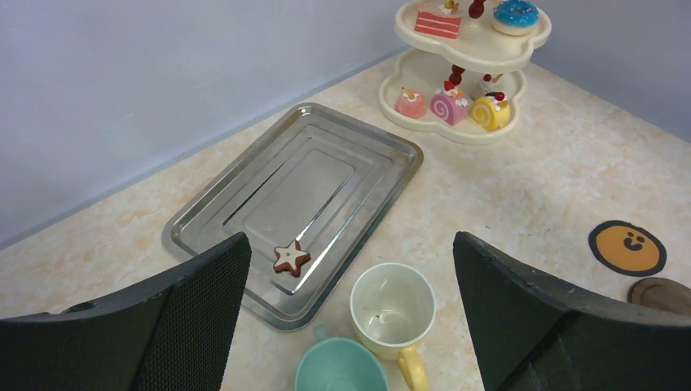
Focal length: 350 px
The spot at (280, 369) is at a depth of 39.1 cm.
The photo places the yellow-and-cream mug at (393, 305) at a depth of 40.0 cm.
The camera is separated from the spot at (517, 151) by 57.0 cm.
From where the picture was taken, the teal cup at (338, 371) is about 36.5 cm away.
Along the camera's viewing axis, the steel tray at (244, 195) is 53.7 cm out.
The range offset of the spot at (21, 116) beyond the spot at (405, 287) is 7.9 cm.
